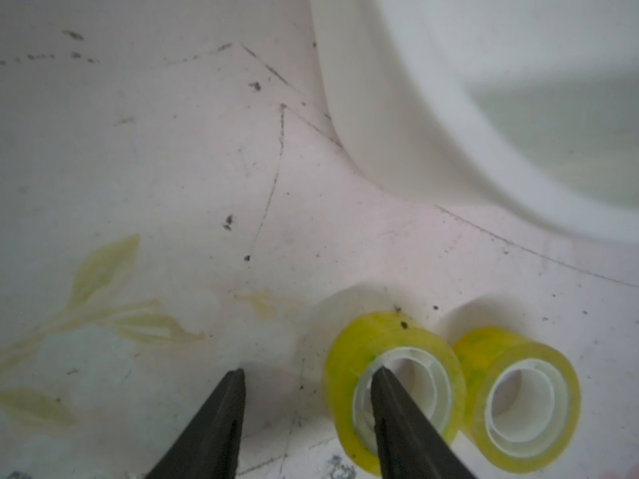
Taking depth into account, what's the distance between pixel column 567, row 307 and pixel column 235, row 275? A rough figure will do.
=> about 0.14 meters
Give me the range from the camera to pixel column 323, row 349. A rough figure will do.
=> about 0.10 meters
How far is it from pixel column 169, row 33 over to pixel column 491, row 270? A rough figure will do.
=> about 0.15 meters
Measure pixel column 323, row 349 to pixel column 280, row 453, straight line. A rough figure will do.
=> about 0.04 meters
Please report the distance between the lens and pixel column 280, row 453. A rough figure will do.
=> about 0.10 meters
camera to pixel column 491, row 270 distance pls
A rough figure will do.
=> about 0.12 meters
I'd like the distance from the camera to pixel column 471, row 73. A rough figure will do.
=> about 0.11 meters
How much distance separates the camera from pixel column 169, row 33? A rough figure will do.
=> about 0.09 meters
